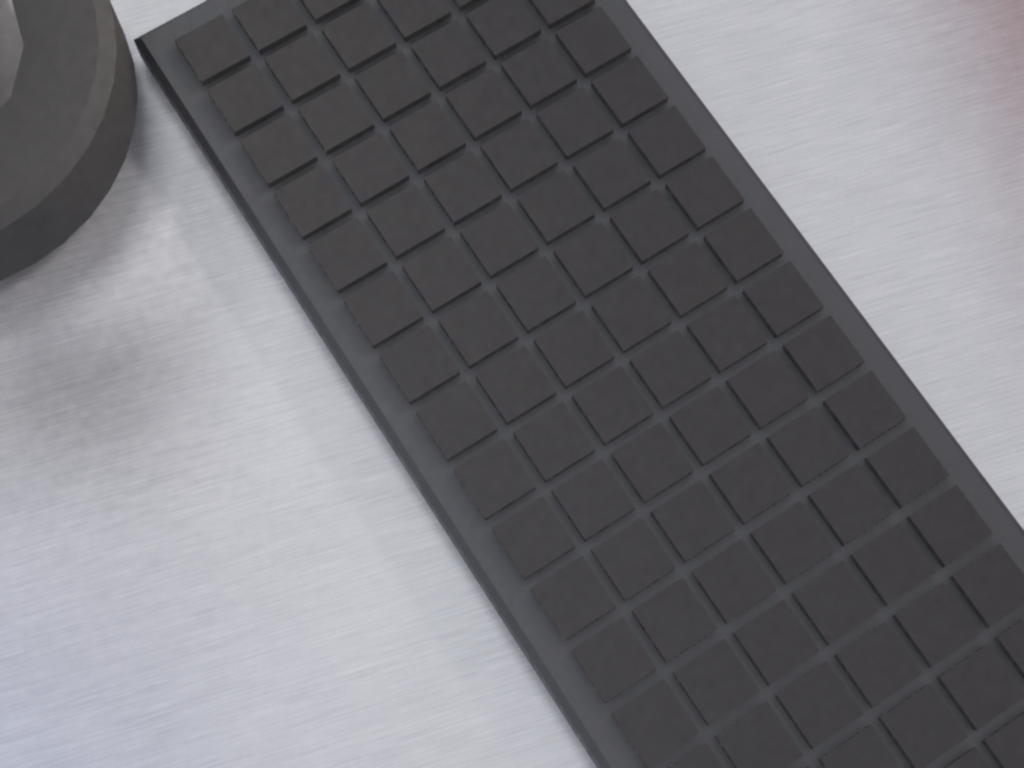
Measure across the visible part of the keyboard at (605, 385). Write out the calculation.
Actual size ≈ 13.0 cm
Endpoints: (426, 501), (814, 252)
Apparent size = √((814 − 426)² + (501 − 252)²) = 461 px
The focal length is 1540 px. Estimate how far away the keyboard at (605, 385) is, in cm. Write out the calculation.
Depth = focal length × actual size / apparent size = 1540 × 13.0 / 461 = 43.4 cm
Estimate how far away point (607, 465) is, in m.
0.415
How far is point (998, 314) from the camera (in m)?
0.445
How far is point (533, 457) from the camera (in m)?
0.413
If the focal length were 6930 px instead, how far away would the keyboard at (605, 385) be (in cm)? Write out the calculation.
Depth = focal length × actual size / apparent size = 6930 × 13.0 / 461 = 195.4 cm
